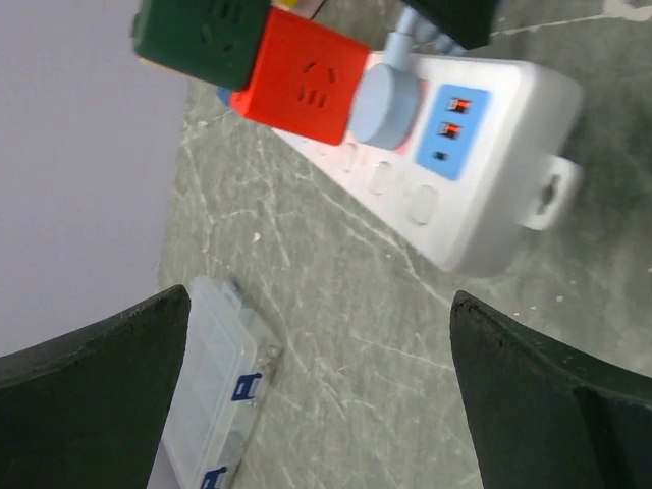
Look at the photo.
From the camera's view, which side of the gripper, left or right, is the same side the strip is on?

right

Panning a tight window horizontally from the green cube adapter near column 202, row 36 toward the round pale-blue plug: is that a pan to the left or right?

right

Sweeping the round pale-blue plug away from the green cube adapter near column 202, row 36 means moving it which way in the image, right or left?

right

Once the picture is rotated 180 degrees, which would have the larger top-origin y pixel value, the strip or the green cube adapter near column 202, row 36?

the green cube adapter

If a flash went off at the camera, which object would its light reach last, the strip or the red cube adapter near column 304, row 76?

the red cube adapter

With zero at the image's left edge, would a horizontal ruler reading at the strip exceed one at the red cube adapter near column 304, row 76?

yes

